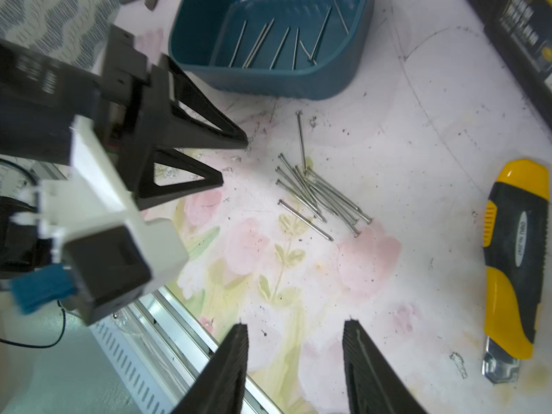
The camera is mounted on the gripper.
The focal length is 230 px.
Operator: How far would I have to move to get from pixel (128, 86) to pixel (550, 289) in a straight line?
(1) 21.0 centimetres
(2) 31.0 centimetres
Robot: (2)
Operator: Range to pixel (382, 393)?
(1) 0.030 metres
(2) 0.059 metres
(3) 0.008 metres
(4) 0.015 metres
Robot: (2)
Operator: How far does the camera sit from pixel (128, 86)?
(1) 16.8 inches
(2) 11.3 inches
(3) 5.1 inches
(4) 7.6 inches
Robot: (3)
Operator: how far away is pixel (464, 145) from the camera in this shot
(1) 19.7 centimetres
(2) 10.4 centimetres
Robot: (1)
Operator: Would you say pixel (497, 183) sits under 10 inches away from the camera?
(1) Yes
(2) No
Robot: (1)
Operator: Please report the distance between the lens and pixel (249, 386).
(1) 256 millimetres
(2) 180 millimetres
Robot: (1)
